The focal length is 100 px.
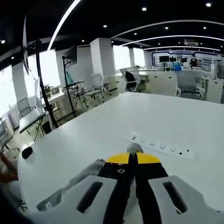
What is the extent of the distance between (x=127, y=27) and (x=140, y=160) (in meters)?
4.484

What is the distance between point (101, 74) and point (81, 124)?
12.779 feet

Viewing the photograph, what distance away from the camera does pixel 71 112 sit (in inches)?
120.14

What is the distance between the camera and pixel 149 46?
16.740 feet

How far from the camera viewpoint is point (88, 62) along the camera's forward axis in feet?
14.664

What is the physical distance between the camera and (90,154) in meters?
0.368

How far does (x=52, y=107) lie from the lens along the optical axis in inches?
29.57

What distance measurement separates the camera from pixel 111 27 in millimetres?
2863

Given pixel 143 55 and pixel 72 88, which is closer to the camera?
pixel 72 88

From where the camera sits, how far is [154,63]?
16.840 ft

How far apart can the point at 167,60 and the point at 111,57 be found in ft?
10.202

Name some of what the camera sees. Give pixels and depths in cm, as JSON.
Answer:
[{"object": "white power strip", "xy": [163, 146], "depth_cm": 31.6}, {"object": "bench", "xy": [200, 122], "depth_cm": 35.7}]

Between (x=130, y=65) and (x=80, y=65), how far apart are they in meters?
3.063

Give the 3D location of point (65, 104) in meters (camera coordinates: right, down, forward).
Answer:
(-1.473, -0.214, 2.904)

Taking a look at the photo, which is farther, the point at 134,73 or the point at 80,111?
the point at 80,111

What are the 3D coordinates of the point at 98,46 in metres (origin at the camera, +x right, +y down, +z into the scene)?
(-0.737, -2.841, 3.646)

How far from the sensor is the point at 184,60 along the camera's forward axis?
150.26 inches

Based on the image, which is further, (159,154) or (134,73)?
(134,73)
